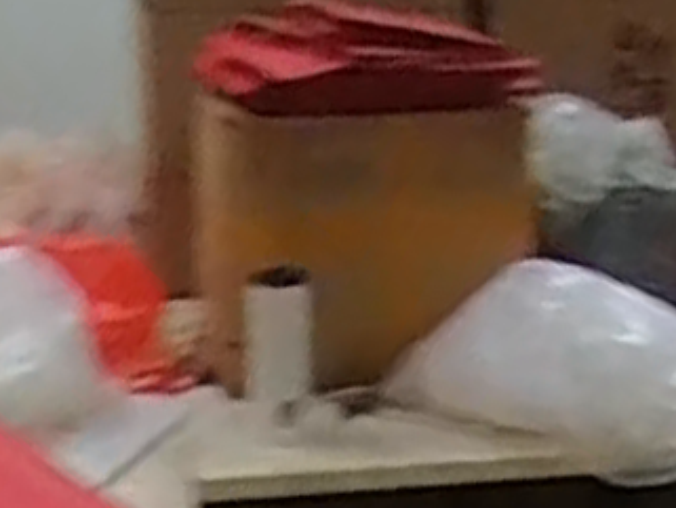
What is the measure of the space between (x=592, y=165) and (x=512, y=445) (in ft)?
1.578

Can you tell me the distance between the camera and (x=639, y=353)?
181.7 centimetres

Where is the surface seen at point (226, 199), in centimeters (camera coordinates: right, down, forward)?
(-15.1, -7.5, 207.8)

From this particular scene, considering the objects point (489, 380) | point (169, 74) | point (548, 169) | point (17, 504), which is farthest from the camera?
point (169, 74)

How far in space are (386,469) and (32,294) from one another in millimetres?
482

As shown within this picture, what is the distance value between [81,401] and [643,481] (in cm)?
71.5

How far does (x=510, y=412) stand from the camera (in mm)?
1801

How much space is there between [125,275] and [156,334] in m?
0.097

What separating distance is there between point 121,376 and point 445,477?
1.858 feet

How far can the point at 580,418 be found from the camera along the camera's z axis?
1.812m

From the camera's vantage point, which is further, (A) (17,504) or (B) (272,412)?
(B) (272,412)

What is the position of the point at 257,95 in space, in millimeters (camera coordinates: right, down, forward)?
(-98, -195, 1885)

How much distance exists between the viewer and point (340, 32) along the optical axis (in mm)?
1930

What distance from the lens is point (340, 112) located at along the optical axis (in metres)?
1.901

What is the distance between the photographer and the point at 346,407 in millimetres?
1934

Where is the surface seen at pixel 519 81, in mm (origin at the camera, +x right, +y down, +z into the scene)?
(238, -226, 1984)

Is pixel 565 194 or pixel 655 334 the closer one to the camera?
pixel 655 334

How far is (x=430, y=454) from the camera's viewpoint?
1882 millimetres

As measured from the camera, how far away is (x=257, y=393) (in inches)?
75.92

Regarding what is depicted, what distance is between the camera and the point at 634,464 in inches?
74.09

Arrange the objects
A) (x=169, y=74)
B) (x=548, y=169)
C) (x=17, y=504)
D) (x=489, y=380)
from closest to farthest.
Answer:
(x=17, y=504) < (x=489, y=380) < (x=548, y=169) < (x=169, y=74)

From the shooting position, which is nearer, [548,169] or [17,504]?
[17,504]

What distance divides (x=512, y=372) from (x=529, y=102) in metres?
0.419
